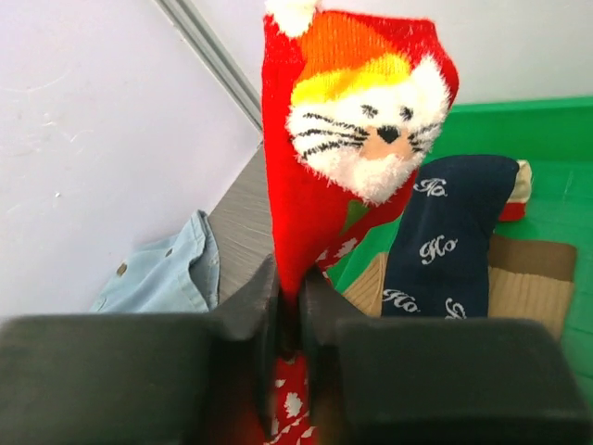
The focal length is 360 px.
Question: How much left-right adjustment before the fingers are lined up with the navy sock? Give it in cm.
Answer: Right by 10.5 centimeters.

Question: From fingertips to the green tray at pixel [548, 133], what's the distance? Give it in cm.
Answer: Approx. 26.7 centimeters.

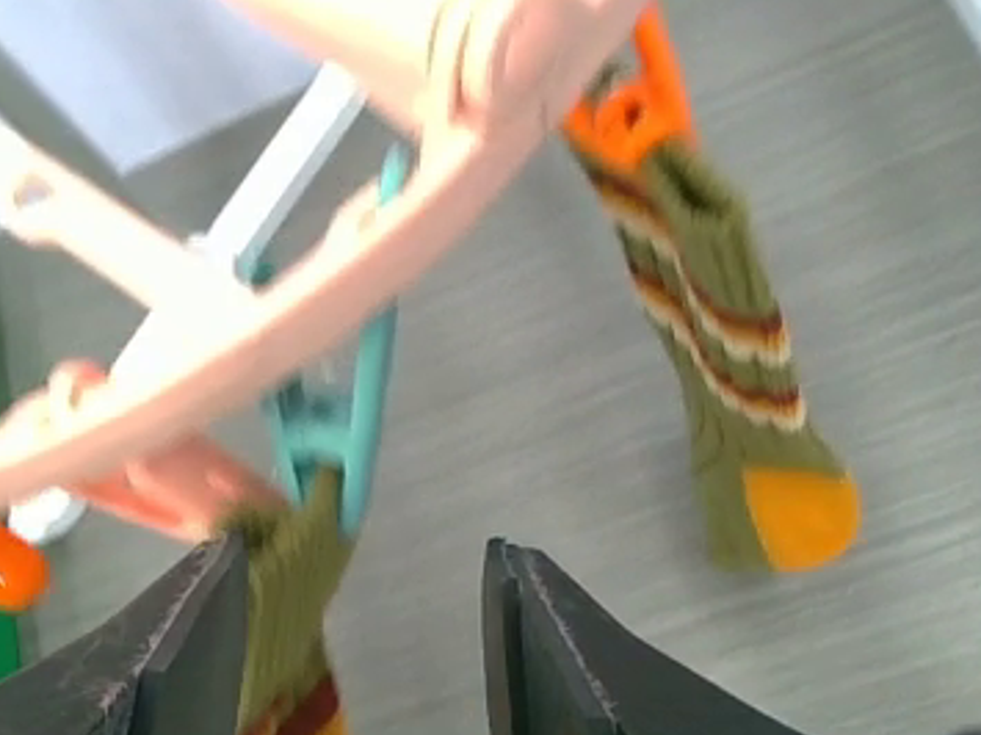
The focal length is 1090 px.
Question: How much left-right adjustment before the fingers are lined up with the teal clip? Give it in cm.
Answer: Left by 0.9 centimeters.

